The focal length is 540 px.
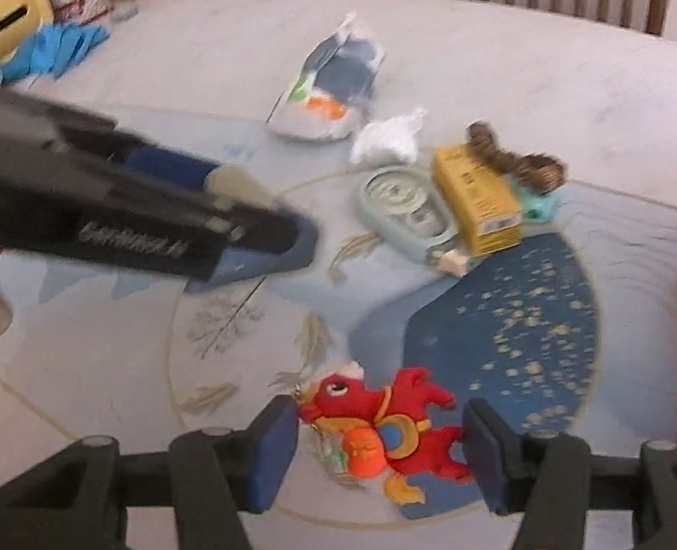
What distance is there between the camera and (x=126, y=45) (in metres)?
0.661

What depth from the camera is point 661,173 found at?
0.342 metres

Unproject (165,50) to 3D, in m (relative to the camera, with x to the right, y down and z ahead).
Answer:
(-0.220, -0.278, 0.615)

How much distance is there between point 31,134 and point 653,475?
0.197 meters

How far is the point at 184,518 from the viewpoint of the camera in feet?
0.221

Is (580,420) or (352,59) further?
(352,59)

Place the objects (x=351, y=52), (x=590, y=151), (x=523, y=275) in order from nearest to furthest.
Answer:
(x=523, y=275)
(x=590, y=151)
(x=351, y=52)

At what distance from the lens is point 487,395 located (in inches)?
10.07

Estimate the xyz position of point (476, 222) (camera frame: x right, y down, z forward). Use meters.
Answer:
(0.076, -0.030, 0.296)

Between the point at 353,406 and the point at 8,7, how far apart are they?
0.860 metres

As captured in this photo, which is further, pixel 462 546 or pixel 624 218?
pixel 624 218

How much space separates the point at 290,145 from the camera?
0.422 m

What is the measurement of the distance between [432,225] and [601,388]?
0.137 m

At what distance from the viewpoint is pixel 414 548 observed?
0.699 ft

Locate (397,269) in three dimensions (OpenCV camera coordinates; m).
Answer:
(0.035, -0.003, 0.319)

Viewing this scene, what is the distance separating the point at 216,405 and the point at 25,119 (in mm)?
172

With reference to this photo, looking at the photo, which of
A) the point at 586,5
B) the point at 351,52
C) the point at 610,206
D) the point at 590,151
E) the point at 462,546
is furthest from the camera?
the point at 586,5

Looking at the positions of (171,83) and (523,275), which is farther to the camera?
(171,83)

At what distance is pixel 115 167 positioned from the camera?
0.534ft

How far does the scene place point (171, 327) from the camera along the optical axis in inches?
12.51

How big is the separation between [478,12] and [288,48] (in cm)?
21.6

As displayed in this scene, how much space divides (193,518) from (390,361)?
216 mm

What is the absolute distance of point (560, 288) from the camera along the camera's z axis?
11.44 inches
